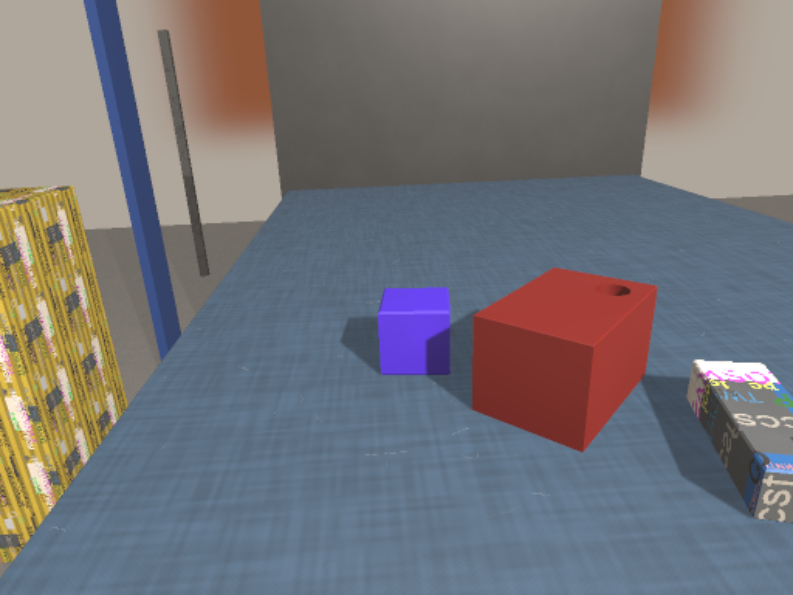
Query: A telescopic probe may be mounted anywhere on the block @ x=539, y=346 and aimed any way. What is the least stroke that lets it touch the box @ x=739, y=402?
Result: Approximately 0.9 inches.
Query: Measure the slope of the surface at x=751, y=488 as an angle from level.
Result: Approximately 90°.
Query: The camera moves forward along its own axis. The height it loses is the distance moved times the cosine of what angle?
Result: Approximately 69°.
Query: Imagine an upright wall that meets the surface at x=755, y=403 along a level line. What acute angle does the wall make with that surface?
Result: Approximately 90°.
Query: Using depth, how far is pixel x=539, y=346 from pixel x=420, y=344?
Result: Approximately 3.0 inches.
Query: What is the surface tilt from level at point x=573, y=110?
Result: Approximately 90°.
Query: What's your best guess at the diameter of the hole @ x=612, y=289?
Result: Approximately 0.6 inches.
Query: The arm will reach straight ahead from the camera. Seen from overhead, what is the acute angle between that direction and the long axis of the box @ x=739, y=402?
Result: Approximately 12°.
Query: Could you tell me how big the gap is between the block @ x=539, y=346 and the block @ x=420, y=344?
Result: Approximately 1.1 inches.
